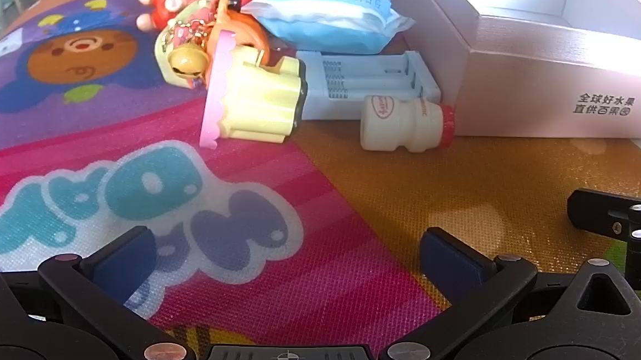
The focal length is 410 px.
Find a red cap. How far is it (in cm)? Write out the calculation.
Position in the image: (447, 126)
Opposite edges: (445, 147), (447, 105)
Span in pixels = √((447 - 445)² + (147 - 105)²) = 42 px
Physical span ≈ 2.0 cm
Distance from the camera = focal length · physical span / span in pixels = 410 · 2.0 / 42 = 19.5 cm
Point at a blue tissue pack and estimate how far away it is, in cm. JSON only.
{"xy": [329, 12], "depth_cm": 19.9}
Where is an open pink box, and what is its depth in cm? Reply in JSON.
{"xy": [555, 78], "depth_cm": 18.0}
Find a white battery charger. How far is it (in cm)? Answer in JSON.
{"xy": [368, 84], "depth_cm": 22.3}
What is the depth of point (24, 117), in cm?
20.8
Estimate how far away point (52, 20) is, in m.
0.301
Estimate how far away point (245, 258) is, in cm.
15.0
